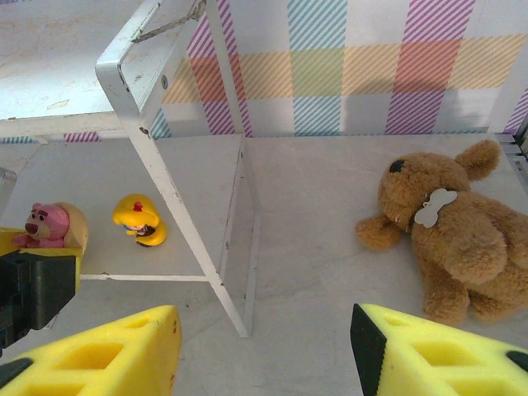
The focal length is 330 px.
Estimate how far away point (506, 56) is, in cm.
50.1
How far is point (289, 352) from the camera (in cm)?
39.0
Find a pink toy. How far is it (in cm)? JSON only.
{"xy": [46, 226], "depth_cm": 28.3}
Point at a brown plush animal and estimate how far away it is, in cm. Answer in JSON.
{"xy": [472, 252], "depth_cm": 30.4}
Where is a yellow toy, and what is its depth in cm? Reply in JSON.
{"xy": [134, 212], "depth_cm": 27.9}
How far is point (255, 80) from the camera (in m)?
0.578
